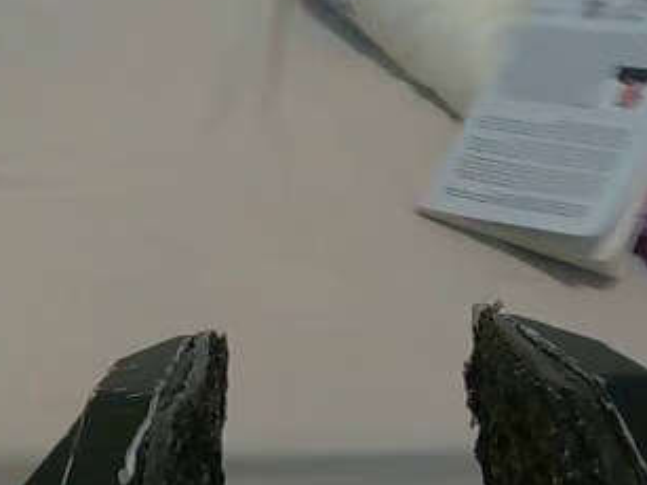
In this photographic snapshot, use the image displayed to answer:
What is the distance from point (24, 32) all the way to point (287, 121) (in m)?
0.30

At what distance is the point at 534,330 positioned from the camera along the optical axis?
0.316 feet

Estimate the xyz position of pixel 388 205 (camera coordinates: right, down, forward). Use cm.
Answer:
(4.7, -2.6, 63.9)

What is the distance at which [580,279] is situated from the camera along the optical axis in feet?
1.91

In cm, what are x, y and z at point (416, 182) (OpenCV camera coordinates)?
(6.9, -4.4, 65.8)

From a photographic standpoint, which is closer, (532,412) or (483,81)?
(532,412)

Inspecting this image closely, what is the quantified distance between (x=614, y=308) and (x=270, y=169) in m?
0.27

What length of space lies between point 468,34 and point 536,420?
2.096 feet

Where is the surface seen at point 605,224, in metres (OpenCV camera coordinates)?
(0.176, -0.010, 0.552)

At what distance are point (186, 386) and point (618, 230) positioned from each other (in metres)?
0.51

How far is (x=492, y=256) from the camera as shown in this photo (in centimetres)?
60.0

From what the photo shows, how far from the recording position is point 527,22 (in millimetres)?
674

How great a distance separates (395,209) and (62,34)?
40.3 centimetres

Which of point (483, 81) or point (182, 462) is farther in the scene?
point (483, 81)

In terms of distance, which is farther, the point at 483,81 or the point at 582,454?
the point at 483,81

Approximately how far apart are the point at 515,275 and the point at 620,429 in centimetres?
52.7

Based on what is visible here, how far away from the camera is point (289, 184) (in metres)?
0.66

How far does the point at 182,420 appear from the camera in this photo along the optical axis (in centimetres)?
7.8

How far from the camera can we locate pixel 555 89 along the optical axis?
0.63 metres

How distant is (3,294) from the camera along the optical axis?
57.8 centimetres

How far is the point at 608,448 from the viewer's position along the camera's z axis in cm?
7.1
